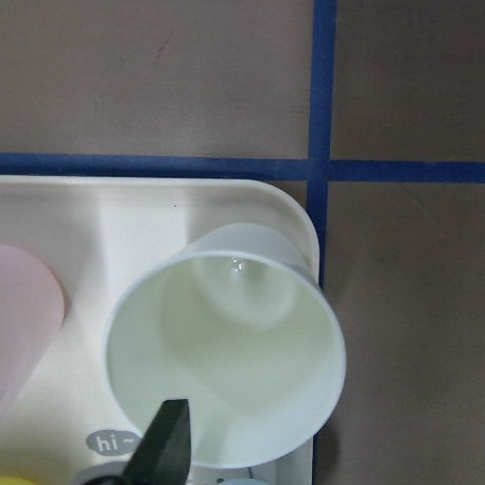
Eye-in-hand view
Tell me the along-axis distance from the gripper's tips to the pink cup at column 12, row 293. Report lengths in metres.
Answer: Around 0.034 metres.
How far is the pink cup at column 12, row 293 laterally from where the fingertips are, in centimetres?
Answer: 12.8 centimetres to the left.
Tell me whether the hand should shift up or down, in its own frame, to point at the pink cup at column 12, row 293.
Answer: Up.
